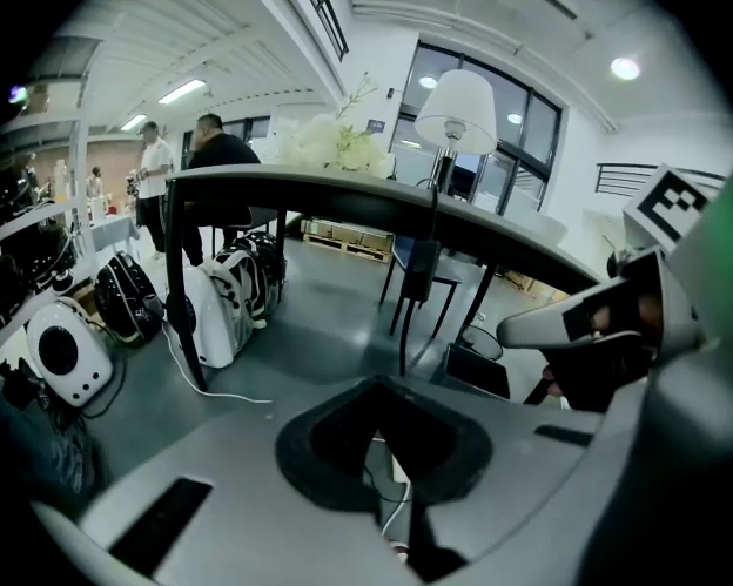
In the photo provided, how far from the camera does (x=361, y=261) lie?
82.37 inches

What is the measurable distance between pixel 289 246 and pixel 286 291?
1.067 metres

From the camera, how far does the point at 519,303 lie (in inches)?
83.51

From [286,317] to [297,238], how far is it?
1706mm

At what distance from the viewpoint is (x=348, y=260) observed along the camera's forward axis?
2.046 m

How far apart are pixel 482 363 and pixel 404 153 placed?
11.669ft

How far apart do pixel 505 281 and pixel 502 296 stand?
1.261 m

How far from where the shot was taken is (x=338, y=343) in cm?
93.3

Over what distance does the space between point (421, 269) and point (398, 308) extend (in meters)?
0.861

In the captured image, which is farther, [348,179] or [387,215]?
[387,215]

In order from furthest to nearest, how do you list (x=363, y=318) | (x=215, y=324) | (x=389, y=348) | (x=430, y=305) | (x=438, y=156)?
(x=438, y=156) → (x=430, y=305) → (x=363, y=318) → (x=389, y=348) → (x=215, y=324)

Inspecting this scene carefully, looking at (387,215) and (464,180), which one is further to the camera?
(464,180)

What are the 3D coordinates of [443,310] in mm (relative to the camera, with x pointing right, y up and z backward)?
(483, -112, -1063)

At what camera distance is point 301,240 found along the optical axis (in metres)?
2.355

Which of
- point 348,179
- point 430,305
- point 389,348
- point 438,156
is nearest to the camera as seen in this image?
point 348,179

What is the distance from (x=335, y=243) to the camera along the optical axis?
2310 mm

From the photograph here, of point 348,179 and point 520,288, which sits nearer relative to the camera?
point 348,179

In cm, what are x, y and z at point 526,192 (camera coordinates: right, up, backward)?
(343.2, 217.9, -269.6)

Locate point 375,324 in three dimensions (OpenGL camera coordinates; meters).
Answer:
(0.056, -0.204, -1.129)

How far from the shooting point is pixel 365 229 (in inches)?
88.76

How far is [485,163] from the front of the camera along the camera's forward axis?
102.25 inches

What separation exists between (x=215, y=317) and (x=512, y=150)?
484.3 centimetres

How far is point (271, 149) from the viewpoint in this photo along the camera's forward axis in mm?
2441
